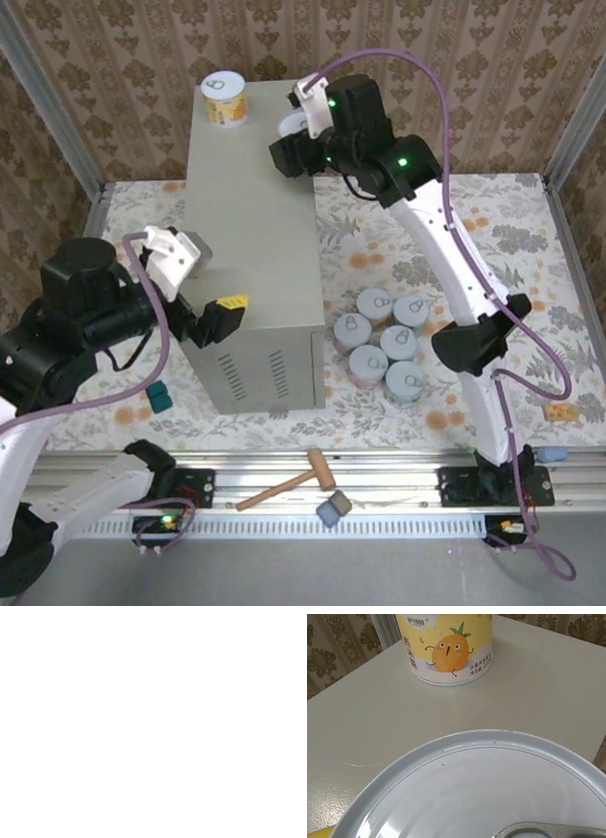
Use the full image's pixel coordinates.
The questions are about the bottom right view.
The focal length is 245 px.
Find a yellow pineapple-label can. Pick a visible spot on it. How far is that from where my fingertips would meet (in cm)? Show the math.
Where the fingertips would meet: pixel (489, 821), depth ≈ 9.3 cm
Yellow pineapple-label can: pixel (443, 630), depth ≈ 16.2 cm
Forward = object depth - fingertip depth = 16.2 - 9.3 = 6.9 cm
Right of the fingertips ≈ -2.9 cm
Down from the fingertips ≈ -10.1 cm
Straight-line distance = √(forward² + right² + down²) = √(6.9² + (-2.9)² + (-10.1)²) = 12.6 cm
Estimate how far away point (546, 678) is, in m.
0.202
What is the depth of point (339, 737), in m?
0.170
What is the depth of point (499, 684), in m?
0.199
